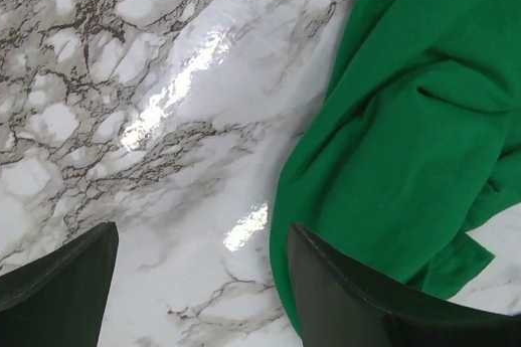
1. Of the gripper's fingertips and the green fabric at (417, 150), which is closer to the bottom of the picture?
The gripper's fingertips are nearer the bottom of the picture than the green fabric at (417, 150).
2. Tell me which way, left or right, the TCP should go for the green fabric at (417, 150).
Pretty sure it's right.
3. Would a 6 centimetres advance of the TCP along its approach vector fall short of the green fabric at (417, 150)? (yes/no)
no
